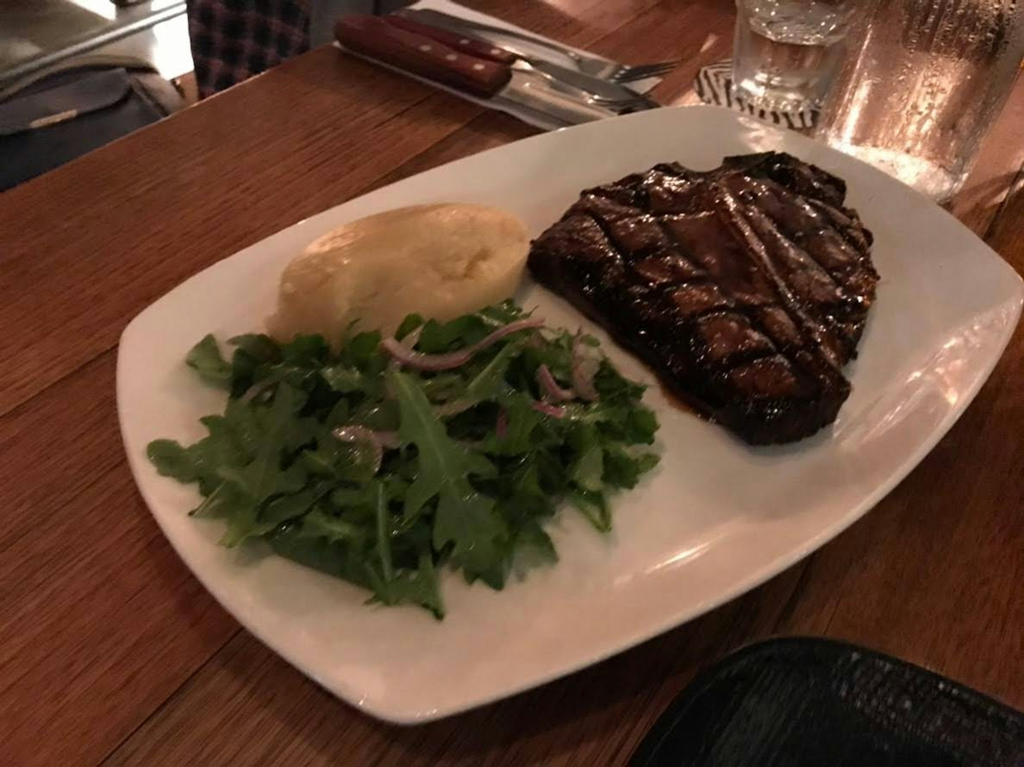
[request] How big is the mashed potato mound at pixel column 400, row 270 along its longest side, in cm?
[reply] Roughly 10.6 cm at its longest.
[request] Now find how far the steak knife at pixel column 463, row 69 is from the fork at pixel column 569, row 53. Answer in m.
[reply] It's about 0.073 m.
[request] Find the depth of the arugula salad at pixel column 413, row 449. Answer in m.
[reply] Maybe 0.481 m.
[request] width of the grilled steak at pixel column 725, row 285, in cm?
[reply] Maybe 13.4 cm.
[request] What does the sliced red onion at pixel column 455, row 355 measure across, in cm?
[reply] It's about 0.6 cm across.
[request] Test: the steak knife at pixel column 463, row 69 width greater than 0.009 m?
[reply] yes
